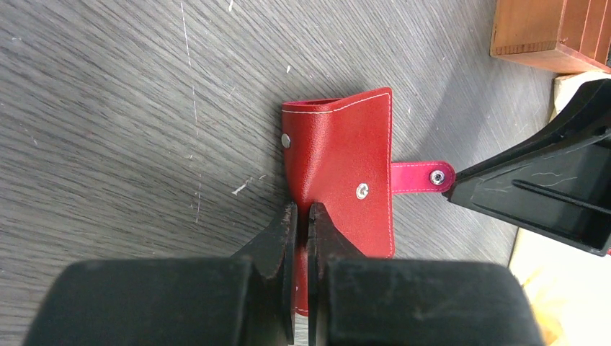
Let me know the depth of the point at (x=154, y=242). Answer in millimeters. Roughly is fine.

Relative to the camera, the point at (x=154, y=242) sits at a depth of 115 mm.

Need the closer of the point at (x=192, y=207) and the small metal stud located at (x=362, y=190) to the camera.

Between the point at (x=192, y=207) and the small metal stud located at (x=362, y=190), the one more in the foreground is the point at (x=192, y=207).

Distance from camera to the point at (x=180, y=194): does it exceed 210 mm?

No.

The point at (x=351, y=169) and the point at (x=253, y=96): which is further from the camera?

Seen from the camera, of the point at (x=351, y=169) and the point at (x=253, y=96) the further one is the point at (x=351, y=169).

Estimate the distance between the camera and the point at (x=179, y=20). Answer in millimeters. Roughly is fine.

From where the picture was taken, the point at (x=179, y=20) is about 107 mm away.

